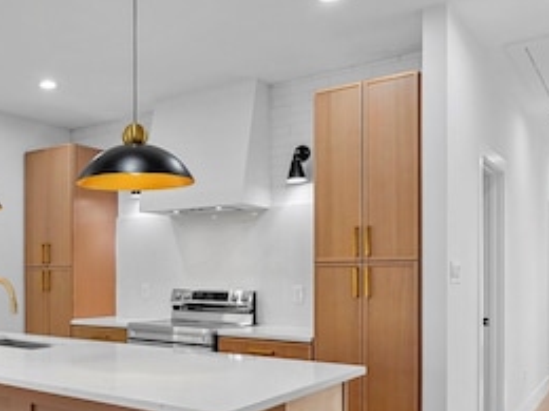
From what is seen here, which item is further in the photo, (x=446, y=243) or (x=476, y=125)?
(x=476, y=125)

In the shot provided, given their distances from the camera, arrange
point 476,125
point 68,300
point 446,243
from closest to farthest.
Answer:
point 446,243, point 476,125, point 68,300

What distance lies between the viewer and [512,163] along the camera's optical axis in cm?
561

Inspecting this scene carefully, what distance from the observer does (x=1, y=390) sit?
8.43ft

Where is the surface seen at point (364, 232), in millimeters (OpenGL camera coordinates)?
(496, -182, -4007)

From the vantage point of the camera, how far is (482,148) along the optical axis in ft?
15.0

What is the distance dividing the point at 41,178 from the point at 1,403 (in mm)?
3294

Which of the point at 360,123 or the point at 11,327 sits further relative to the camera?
the point at 11,327

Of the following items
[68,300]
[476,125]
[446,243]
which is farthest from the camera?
[68,300]

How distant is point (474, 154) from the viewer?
4.36 metres

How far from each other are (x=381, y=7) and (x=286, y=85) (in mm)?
1358

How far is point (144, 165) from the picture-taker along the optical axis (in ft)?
7.98

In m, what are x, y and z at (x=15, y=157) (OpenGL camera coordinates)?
(-2.40, 0.47, -5.53)

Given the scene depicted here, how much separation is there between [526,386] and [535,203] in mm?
1768

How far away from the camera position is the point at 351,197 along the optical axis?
161 inches

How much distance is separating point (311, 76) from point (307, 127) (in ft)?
1.20

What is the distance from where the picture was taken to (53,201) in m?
5.41

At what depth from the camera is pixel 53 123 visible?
5.96 metres

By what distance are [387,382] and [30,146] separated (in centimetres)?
386

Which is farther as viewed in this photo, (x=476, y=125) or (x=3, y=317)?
(x=3, y=317)

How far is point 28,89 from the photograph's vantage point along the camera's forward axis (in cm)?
484

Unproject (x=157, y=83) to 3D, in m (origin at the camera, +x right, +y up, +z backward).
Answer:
(-0.92, 0.93, -4.86)

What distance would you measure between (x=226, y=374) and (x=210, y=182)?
103 inches
